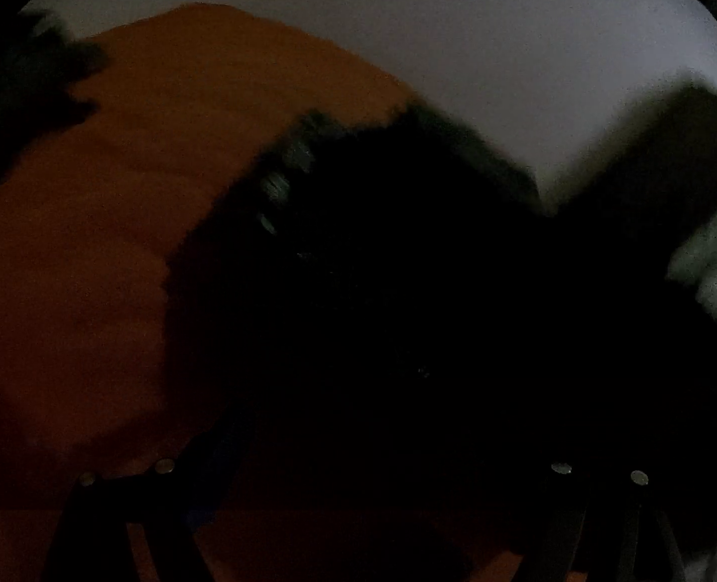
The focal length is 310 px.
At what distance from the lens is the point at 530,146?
3.821ft

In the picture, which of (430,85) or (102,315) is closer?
(102,315)

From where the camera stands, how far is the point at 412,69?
0.96 metres

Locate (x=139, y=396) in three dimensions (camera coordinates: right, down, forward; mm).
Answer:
(-148, 67, 160)

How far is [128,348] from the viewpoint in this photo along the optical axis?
0.17 metres

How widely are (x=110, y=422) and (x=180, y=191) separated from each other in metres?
0.24

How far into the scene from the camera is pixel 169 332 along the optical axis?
0.648 feet

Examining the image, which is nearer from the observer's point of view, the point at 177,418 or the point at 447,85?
the point at 177,418

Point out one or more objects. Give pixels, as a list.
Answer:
- black garment (415, 303)

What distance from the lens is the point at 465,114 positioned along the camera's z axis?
43.09 inches

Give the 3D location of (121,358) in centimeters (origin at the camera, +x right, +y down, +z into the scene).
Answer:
(-16.9, 4.4, 16.7)

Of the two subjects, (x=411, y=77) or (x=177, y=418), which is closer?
(x=177, y=418)

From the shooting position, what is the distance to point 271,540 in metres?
0.14

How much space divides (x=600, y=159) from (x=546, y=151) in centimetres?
31.8

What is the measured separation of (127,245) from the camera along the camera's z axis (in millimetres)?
218

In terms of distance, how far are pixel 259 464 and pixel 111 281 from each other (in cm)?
18.7

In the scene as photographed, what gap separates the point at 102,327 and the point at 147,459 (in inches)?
4.07

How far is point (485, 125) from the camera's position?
1122mm
